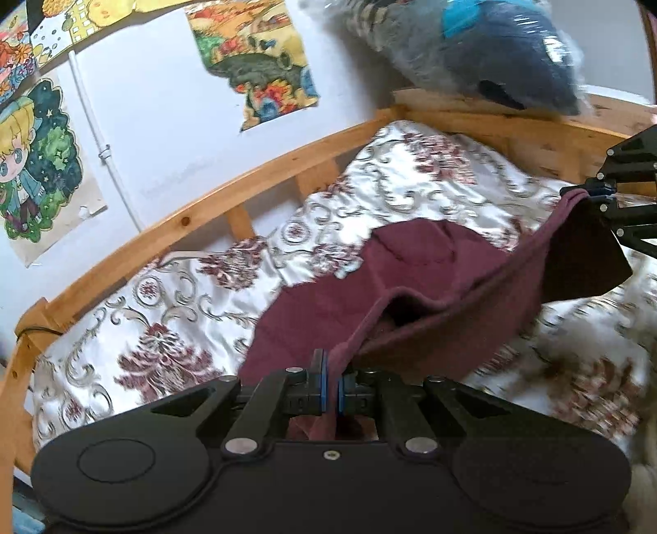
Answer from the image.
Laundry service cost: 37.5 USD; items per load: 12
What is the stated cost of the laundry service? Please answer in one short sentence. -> The laundry service costs 37.5 USD.
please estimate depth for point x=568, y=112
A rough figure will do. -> In this image, the depth of point x=568, y=112 is roughly 36 centimetres.
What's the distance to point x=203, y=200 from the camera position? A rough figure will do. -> Seen from the camera, point x=203, y=200 lies at a depth of 59 centimetres.
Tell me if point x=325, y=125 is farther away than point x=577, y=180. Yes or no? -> Yes
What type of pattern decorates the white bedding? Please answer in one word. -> Floral
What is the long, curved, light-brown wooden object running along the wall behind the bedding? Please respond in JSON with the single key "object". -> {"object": "bed rail"}
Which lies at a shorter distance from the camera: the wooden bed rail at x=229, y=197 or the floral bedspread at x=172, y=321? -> Depth-wise, of the wooden bed rail at x=229, y=197 and the floral bedspread at x=172, y=321, the nearer is the floral bedspread.
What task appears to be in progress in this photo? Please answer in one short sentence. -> Grippers appear to be handling a maroon piece of fabric on a bed.
